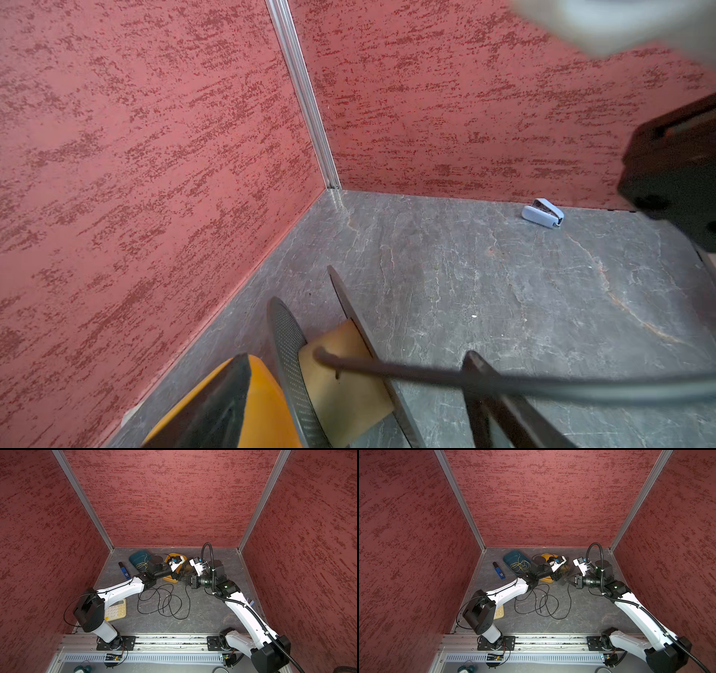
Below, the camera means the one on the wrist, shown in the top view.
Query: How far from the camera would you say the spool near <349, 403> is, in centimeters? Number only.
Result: 21.7
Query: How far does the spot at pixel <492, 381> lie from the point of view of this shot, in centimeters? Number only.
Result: 7.6
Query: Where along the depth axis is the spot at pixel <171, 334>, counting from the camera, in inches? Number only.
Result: 17.4
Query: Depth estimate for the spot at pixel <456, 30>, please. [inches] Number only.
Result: 17.8
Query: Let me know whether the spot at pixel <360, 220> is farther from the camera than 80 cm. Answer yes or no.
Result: no
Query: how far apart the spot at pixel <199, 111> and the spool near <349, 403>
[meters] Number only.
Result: 0.477
